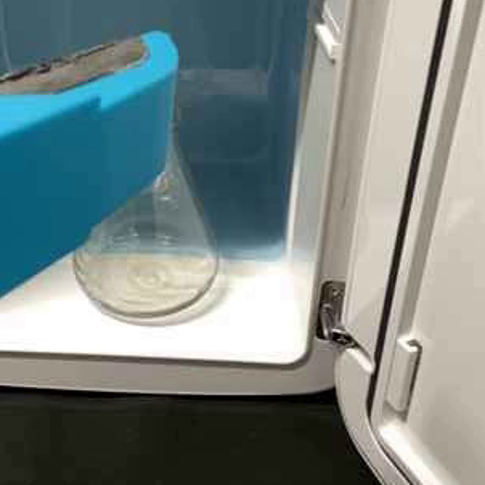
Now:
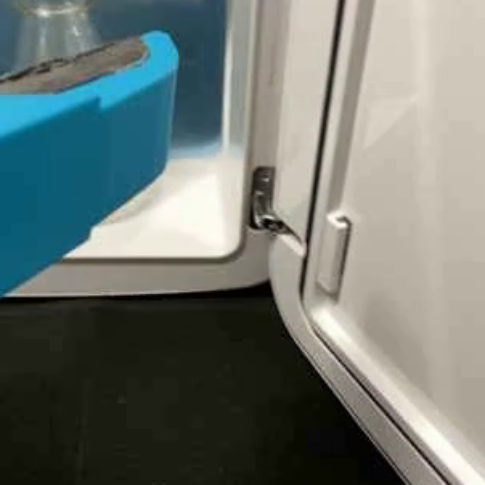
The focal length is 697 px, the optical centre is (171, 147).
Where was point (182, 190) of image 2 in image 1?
[247, 292]
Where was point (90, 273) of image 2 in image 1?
[159, 372]
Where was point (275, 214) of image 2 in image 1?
[344, 328]
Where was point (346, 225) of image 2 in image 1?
[416, 349]
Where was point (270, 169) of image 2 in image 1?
[340, 284]
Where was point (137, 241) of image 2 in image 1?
[204, 342]
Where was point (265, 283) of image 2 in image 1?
[331, 393]
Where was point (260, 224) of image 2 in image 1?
[328, 336]
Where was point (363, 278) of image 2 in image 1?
[432, 401]
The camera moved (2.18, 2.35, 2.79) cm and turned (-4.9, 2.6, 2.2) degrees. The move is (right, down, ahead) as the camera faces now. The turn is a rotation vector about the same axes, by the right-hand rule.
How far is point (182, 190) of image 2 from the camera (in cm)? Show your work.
In image 1: (247, 292)
Lens distortion: small
Corrected for the turn = (247, 292) rotated by (4.9, -2.6, -2.2) degrees = (219, 228)
Disparity in y = 228 - 190 = 38 px
Pixels from centre = 228 - 147 = 81 px
Depth = (focal length × move down - pixels from centre × move ahead) / disparity = (697 × 2.35 - 81 × 2.79) / 38 = (1637.95 - 225.99) / 38 = 1411.96 / 38 = 37.2 cm
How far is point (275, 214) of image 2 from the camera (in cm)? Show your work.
In image 1: (344, 328)
Lens distortion: small
Corrected for the turn = (344, 328) rotated by (4.9, -2.6, -2.2) degrees = (313, 258)
Disparity in y = 258 - 214 = 44 px
Pixels from centre = 258 - 147 = 111 px
Depth = (focal length × move down - pixels from centre × move ahead) / disparity = (697 × 2.35 - 111 × 2.79) / 44 = (1637.95 - 309.69) / 44 = 1328.26 / 44 = 30.2 cm
